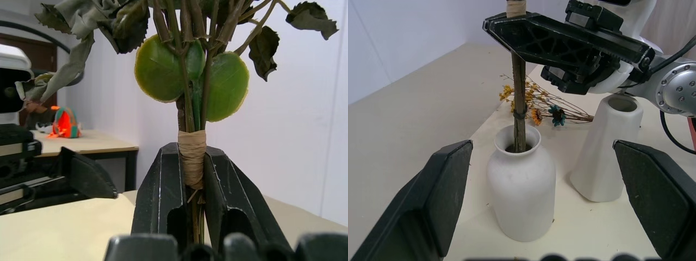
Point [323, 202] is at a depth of 52.0cm.
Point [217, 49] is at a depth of 8.5cm.
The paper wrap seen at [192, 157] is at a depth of 8.2cm.
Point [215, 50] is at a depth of 8.4cm.
